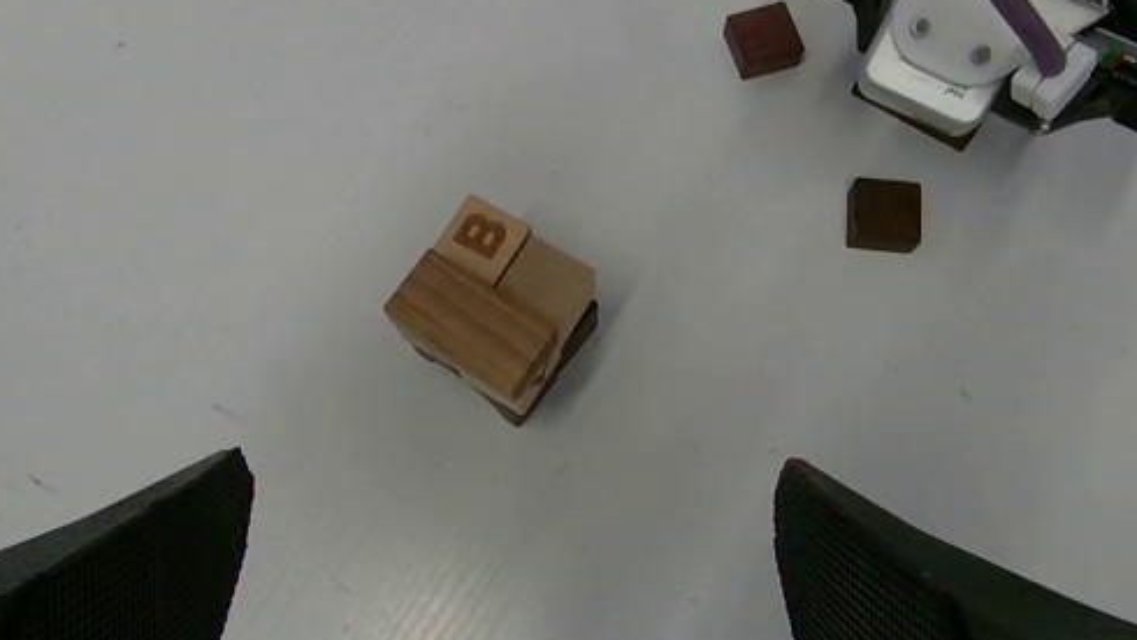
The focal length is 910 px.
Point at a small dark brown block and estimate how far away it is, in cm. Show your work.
Location: (764, 40)
Edge pixels: (731, 49), (796, 32)
Span in pixels = sqrt((796 - 731)^2 + (49 - 32)^2) = 67 px
True span: about 3.2 cm
Distance = focal length * true span / span in pixels = 910 * 3.2 / 67 = 43.5 cm
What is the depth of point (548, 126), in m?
0.440
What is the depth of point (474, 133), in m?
0.441
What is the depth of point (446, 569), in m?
0.384
